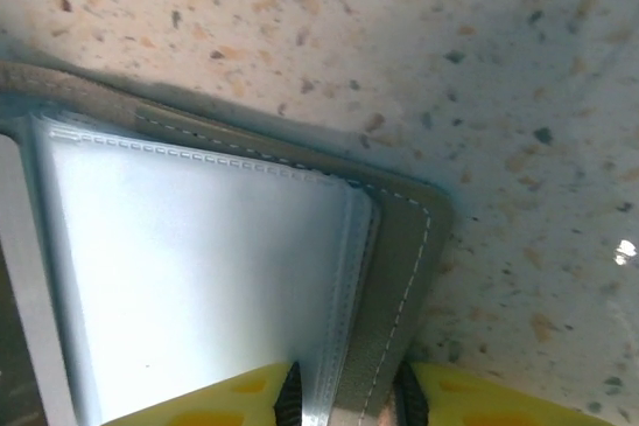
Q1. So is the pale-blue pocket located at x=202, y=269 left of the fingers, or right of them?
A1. left

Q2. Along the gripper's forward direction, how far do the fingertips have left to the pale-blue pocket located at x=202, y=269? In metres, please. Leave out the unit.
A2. 0.007

